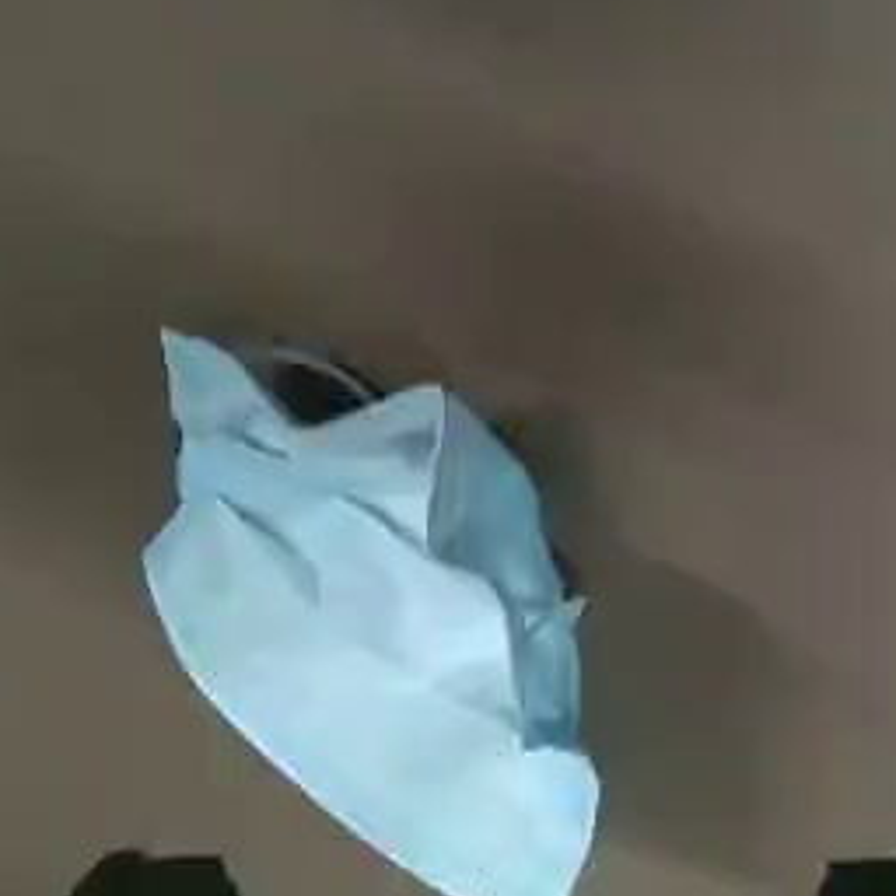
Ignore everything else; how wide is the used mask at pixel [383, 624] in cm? 10.4 cm
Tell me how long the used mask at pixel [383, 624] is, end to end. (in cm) 16.1 cm
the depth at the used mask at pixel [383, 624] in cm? 33.8 cm
